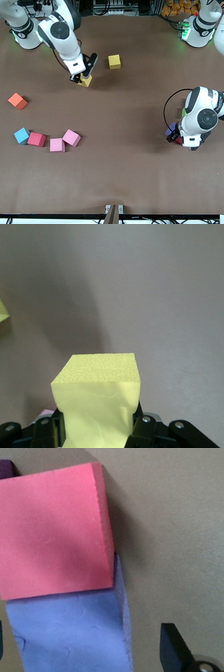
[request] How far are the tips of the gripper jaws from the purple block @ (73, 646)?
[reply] 0.8 in
